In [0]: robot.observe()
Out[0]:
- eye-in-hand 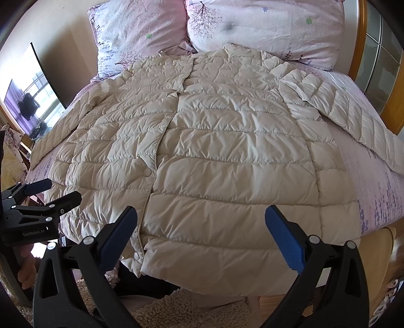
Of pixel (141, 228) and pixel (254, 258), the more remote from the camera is pixel (141, 228).
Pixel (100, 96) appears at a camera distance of 12.1 inches.
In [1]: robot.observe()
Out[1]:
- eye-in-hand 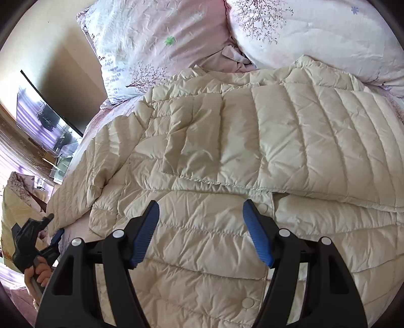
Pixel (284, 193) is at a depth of 5.4 inches.
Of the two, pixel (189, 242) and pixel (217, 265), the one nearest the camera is pixel (217, 265).
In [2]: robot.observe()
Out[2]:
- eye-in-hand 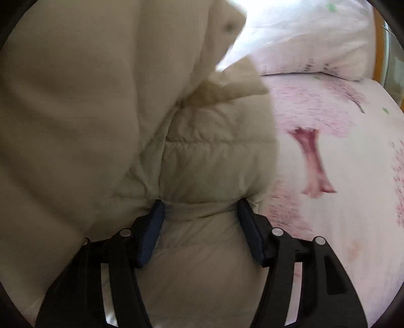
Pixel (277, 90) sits 8.7 inches from the camera.
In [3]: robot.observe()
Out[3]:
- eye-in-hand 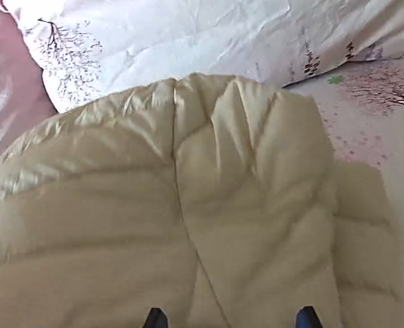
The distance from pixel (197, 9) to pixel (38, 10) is 8.3 inches.
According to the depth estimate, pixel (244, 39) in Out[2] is 7.8 inches from the camera.
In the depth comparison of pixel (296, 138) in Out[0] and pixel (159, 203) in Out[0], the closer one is pixel (159, 203) in Out[0].
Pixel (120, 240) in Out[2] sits 2.7 inches from the camera.
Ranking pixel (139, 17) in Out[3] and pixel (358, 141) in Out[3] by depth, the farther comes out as pixel (139, 17) in Out[3].
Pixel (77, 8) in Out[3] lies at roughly 14.3 inches from the camera.
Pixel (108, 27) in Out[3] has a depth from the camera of 14.6 inches.
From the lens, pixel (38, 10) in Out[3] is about 15.0 inches away.
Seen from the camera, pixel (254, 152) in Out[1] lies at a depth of 6.1 inches.
